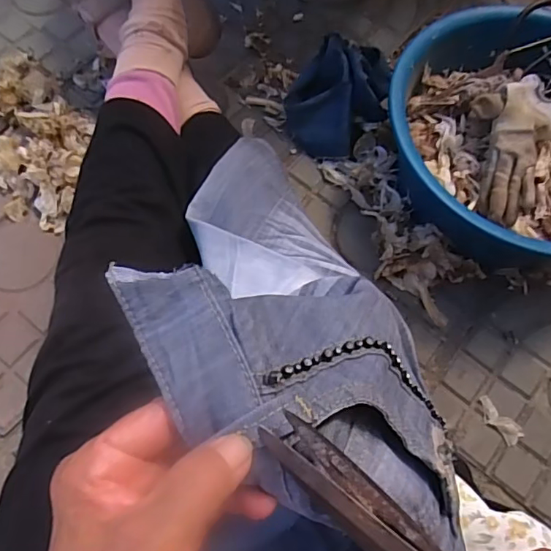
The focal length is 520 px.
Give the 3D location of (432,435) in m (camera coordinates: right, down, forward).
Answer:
(0.081, 0.083, 0.270)

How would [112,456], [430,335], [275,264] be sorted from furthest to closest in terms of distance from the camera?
1. [430,335]
2. [275,264]
3. [112,456]

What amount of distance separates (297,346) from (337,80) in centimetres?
50.4

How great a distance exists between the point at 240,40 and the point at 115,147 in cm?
37.3

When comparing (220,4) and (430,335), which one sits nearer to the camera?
(430,335)

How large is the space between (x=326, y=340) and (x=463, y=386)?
1.353 ft

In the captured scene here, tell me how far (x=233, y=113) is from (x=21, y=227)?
0.315 metres

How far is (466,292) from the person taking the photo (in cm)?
63.8

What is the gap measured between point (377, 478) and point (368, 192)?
500 millimetres

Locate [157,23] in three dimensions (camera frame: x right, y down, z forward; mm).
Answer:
(-126, -269, 559)

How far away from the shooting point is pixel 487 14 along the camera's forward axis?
0.634m

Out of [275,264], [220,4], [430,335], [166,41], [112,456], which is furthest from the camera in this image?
[220,4]

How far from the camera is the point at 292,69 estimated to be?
29.98 inches

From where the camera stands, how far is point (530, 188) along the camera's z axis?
1.831ft

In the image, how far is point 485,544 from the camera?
0.981 ft

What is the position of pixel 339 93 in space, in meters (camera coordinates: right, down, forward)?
(0.081, -0.230, 0.658)

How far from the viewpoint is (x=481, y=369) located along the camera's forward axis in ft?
2.006

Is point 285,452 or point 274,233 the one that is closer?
point 285,452

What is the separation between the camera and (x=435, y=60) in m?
0.686

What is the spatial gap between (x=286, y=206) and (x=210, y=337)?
31.7 cm

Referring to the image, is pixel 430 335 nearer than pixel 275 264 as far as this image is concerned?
No

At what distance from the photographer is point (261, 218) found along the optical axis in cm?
48.3

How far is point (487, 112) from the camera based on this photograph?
0.580 metres
